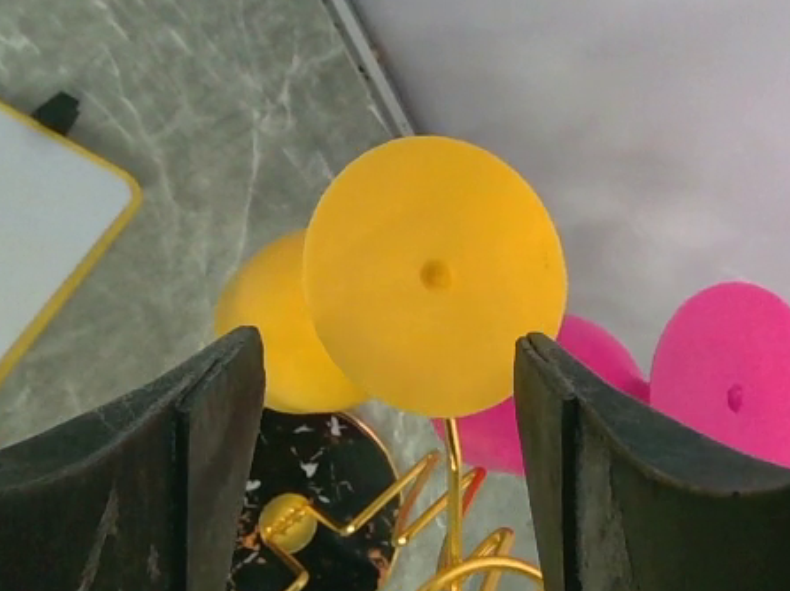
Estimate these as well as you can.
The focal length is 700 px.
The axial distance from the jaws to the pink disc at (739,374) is 3 centimetres.
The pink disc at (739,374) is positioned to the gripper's right.
